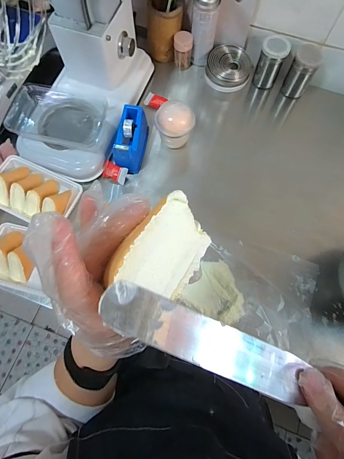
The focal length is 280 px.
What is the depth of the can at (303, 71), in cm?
74.7
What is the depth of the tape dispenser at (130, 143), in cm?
68.1
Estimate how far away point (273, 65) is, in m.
0.73
